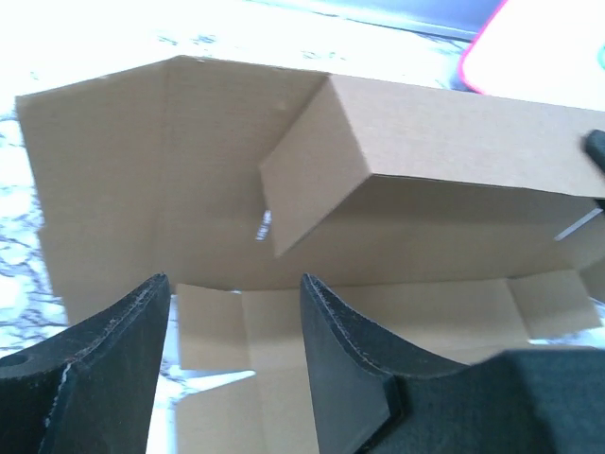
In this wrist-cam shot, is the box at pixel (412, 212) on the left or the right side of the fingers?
Right.
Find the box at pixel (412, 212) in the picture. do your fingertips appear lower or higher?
Lower.
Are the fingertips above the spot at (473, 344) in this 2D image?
Yes.
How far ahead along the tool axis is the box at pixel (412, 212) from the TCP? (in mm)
About 95mm.
